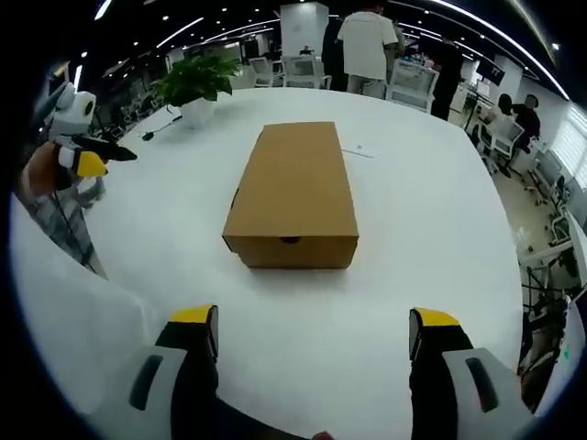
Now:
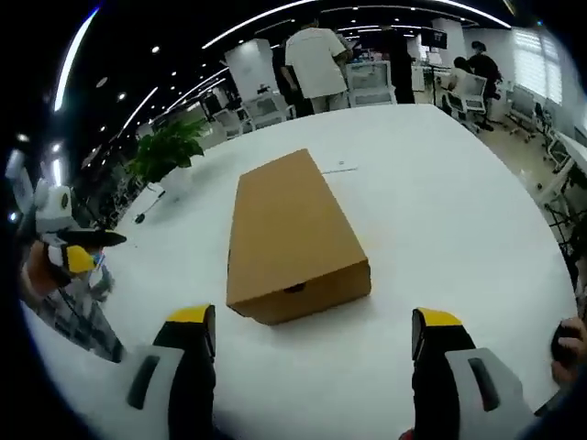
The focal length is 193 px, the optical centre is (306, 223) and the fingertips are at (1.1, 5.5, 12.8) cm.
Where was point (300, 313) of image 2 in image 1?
[282, 265]
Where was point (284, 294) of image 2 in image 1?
[278, 242]
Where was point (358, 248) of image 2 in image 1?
[353, 224]
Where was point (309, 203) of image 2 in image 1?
[323, 172]
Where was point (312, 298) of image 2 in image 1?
[296, 255]
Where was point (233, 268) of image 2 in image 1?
[237, 205]
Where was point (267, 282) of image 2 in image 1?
[266, 226]
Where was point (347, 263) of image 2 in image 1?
[340, 233]
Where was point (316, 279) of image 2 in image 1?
[310, 238]
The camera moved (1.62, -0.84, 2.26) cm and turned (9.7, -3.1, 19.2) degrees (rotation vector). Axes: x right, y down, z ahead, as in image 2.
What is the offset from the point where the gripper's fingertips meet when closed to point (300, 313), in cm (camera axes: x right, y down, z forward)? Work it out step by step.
Match in image 1: (282, 265)
Lens distortion: small
Corrected for the turn = (282, 265) rotated by (-9.7, 3.1, -19.2) degrees = (313, 304)
Parallax in x = 313 - 300 = 13 px
Pixels from centre = 313 - 306 = 7 px
Depth = (focal length · move right - pixels from centre · move ahead) / parallax = (193 · 1.62 - 7 · 2.26) / 13 = (312.66 - 15.82) / 13 = 296.84 / 13 = 22.8 cm
Right of the camera ≈ -0.8 cm
Down from the camera ≈ 11.6 cm
From the fingertips = (right, down, depth) - fingertips = (-0.8, 11.6, 22.8) - (1.1, 5.5, 12.8) = (-1.9, 6.1, 10.0) cm
Between the fingers? no
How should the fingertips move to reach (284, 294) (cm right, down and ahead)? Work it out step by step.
Match in image 1: (278, 242)
Lens distortion: small
Corrected for the turn = (278, 242) rotated by (-9.7, 3.1, -19.2) degrees = (301, 282)
Parallax in x = 301 - 284 = 17 px
Pixels from centre = 301 - 306 = -5 px
Depth = (focal length · move right - pixels from centre · move ahead) / parallax = (193 · 1.62 - (-5) · 2.26) / 17 = (312.66 - (-11.3)) / 17 = 323.96 / 17 = 19.1 cm
Right of the camera ≈ -2.2 cm
Down from the camera ≈ 7.5 cm
From the fingertips = (right, down, depth) - fingertips = (-2.2, 7.5, 19.1) - (1.1, 5.5, 12.8) = (-3.3, 2.0, 6.3) cm
Between the fingers? no
